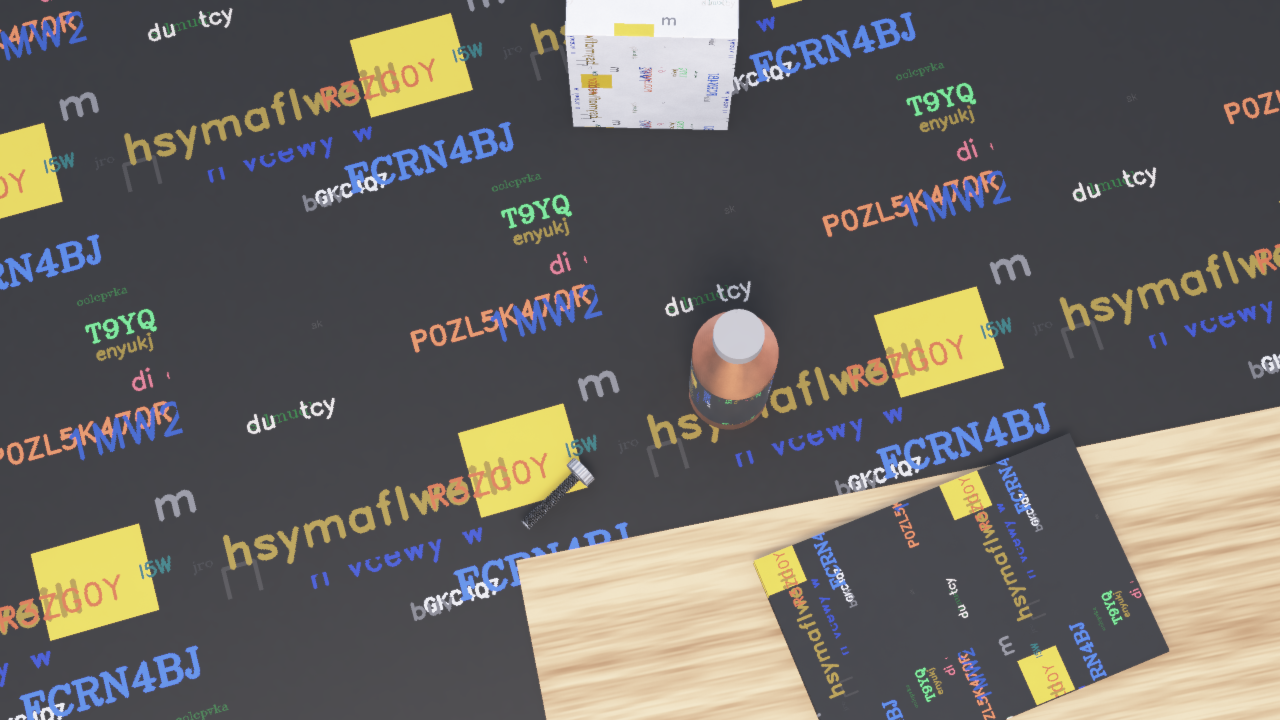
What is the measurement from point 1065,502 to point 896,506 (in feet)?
0.354

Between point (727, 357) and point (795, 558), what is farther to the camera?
point (795, 558)

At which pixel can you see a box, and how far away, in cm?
(651, 62), 129.8 cm

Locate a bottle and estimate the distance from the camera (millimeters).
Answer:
(732,369), 1246 millimeters

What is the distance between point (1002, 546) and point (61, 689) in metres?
0.601

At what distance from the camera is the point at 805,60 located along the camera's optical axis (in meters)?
1.426

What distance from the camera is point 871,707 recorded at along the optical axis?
131.4 cm

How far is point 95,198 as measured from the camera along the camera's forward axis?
55.27 inches

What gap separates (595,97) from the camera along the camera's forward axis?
136.0cm

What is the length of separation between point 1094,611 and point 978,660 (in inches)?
3.16

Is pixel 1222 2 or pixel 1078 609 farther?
pixel 1222 2

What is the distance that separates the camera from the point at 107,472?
4.464 feet

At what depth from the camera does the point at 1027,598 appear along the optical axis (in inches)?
52.36

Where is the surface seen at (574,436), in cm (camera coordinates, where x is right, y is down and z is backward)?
(-4.2, 5.0, -136.6)

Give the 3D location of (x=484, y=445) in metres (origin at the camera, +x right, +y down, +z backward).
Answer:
(-0.101, 0.055, -1.365)

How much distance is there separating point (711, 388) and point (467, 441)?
0.185 m

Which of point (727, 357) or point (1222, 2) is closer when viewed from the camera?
point (727, 357)

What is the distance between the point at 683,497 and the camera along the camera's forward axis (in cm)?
135.7

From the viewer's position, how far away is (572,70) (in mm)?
1315
